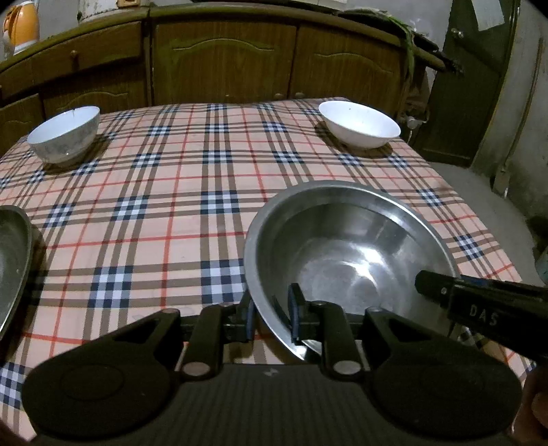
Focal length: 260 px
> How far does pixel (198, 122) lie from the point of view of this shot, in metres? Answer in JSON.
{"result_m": 0.406}
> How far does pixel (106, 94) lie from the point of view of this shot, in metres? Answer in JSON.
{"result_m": 0.516}
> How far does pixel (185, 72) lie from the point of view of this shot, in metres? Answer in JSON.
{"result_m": 0.533}
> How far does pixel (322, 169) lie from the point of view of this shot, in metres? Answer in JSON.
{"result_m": 0.337}
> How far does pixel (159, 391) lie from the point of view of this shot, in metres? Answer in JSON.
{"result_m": 0.047}
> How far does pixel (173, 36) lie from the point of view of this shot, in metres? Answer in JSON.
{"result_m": 0.457}
